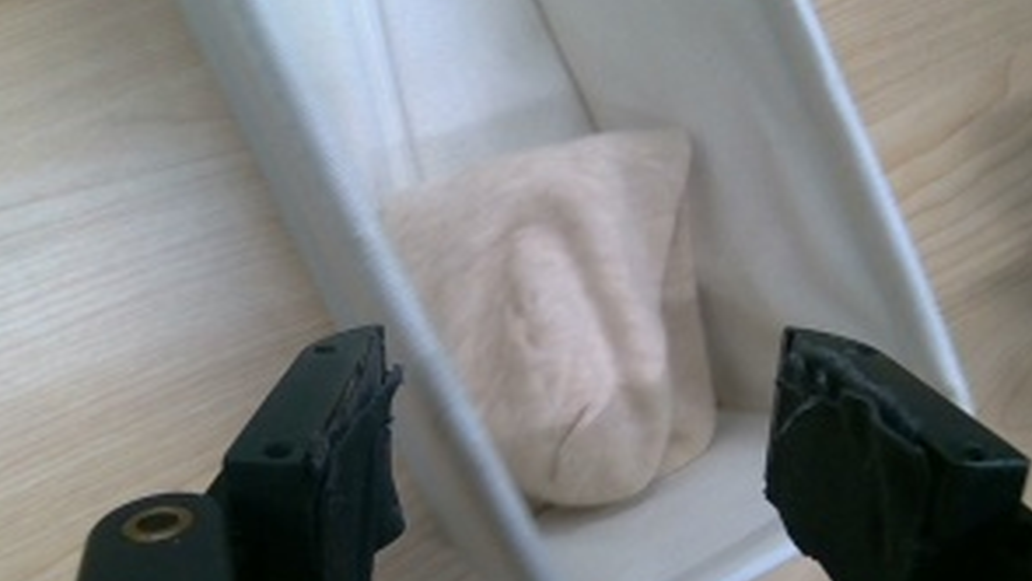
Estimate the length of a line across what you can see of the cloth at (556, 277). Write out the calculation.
Physical size ≈ 9.2 cm
Endpoints: (529, 148), (605, 501)
Apparent size = sqrt((605 - 529)^2 + (501 - 148)^2) = 361 px
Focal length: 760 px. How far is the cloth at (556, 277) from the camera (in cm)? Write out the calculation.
Depth = focal length * physical size / apparent size = 760 * 9.2 / 361 = 19.4 cm
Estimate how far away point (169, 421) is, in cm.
20.9
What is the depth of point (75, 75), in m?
0.20
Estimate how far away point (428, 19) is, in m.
0.23
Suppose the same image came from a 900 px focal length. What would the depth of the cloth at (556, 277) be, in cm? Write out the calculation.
Depth = focal length * physical size / apparent size = 900 * 9.2 / 361 = 22.9 cm
